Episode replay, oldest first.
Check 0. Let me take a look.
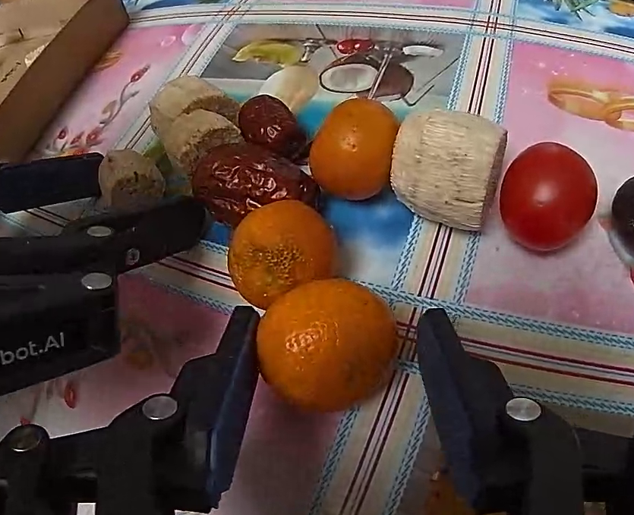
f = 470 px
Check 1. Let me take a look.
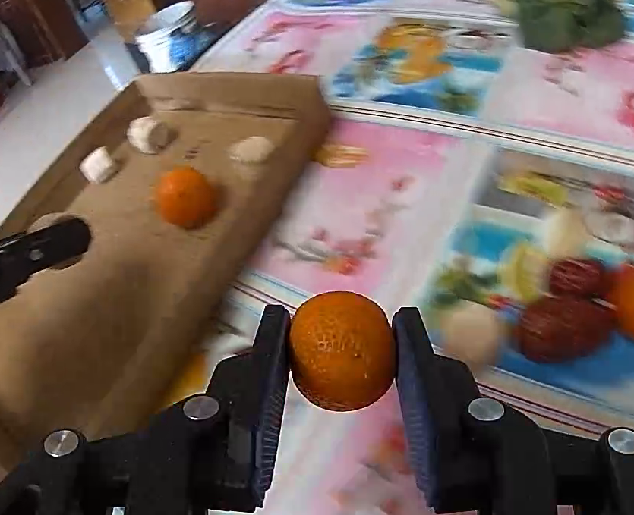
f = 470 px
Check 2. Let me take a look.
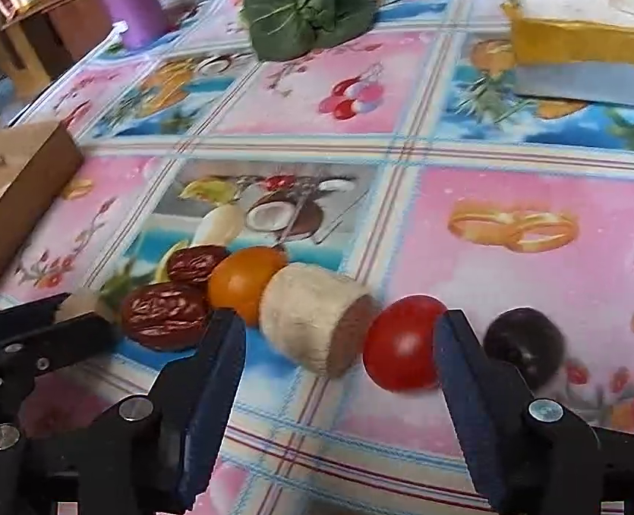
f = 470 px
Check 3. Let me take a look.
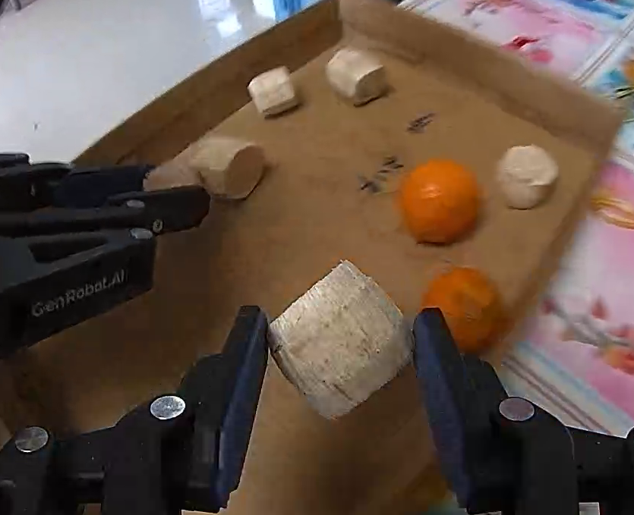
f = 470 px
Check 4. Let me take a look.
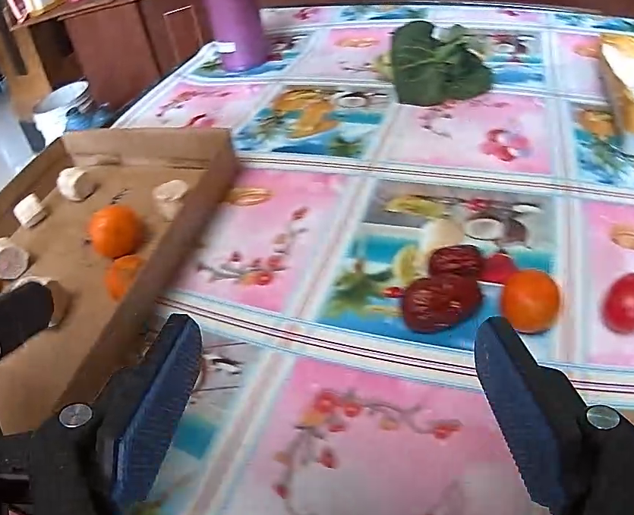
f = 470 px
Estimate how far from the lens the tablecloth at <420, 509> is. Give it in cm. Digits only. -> 17.3
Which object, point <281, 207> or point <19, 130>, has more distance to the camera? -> point <19, 130>
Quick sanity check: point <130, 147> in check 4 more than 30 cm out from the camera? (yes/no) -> Yes
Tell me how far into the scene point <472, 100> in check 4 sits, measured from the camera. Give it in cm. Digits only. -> 38.9
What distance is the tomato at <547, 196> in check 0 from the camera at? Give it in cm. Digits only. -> 11.6
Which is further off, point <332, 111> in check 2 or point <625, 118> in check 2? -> point <332, 111> in check 2
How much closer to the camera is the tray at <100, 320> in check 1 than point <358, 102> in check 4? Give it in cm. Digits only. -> 15.4
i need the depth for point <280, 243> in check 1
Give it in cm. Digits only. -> 26.6
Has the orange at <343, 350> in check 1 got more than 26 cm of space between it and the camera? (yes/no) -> No
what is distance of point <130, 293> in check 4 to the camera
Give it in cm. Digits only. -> 24.2
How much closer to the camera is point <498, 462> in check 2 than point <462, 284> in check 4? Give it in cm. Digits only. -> 16.2
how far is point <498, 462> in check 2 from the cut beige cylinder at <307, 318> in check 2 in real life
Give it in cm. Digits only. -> 8.6
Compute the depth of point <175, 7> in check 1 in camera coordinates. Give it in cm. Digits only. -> 180.0
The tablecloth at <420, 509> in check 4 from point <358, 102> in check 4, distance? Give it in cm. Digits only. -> 35.3
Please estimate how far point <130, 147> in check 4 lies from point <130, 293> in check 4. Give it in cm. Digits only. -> 19.7
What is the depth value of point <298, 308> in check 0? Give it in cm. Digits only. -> 10.6
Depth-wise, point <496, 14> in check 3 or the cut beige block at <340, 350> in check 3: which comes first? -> cut beige block at <340, 350> in check 3
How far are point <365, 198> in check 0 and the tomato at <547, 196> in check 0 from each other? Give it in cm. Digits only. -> 5.6
